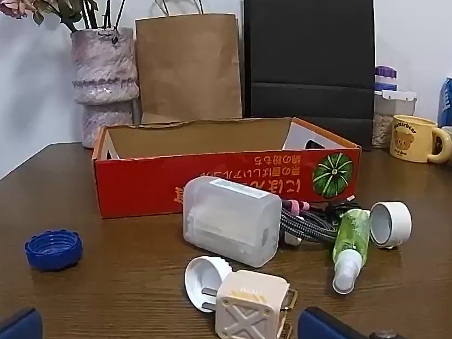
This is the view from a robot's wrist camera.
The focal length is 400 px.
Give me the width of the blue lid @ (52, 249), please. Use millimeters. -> 52 millimeters
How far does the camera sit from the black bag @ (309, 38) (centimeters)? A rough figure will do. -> 70 centimeters
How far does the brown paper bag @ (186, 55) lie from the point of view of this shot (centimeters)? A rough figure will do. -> 77 centimeters
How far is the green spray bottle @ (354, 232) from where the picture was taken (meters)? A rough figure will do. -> 0.34 meters
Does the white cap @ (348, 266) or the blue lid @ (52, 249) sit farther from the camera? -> the blue lid
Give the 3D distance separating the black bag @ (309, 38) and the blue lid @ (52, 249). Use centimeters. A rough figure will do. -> 63 centimeters
